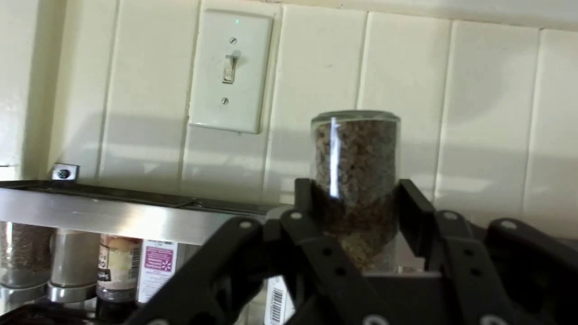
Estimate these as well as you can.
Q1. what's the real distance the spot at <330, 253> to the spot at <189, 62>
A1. 290 mm

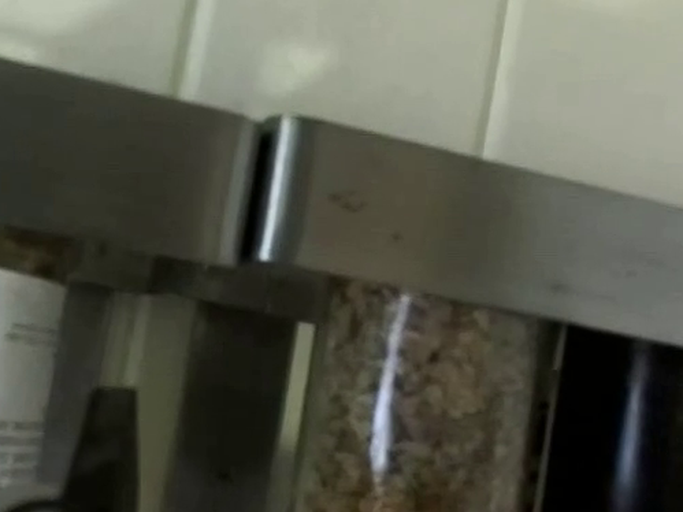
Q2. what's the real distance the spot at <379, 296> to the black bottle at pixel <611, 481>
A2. 76 mm

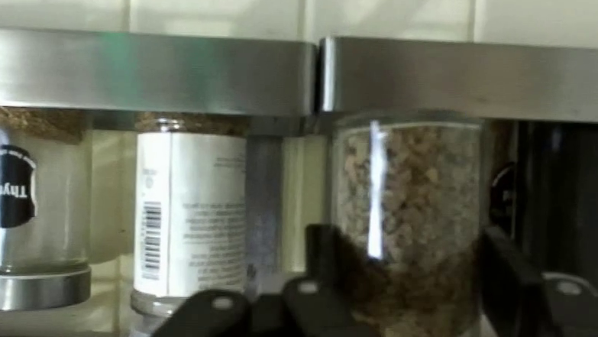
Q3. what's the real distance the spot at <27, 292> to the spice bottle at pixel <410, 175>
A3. 155 mm

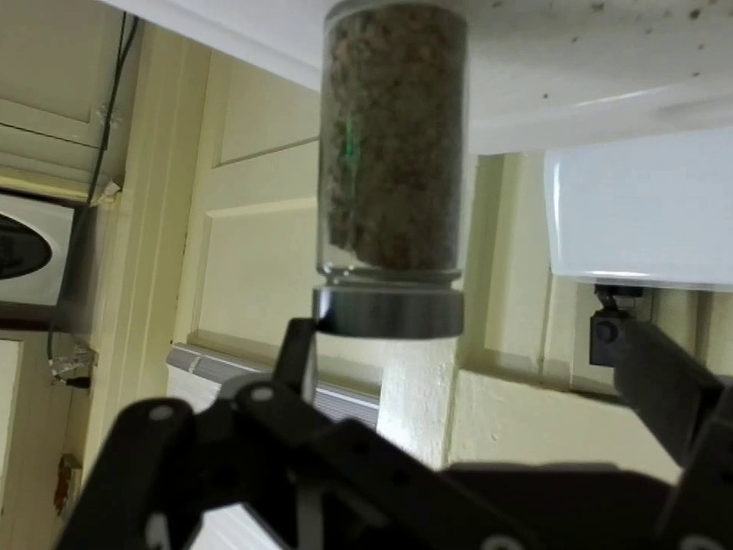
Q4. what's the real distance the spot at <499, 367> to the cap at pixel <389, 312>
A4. 315 mm

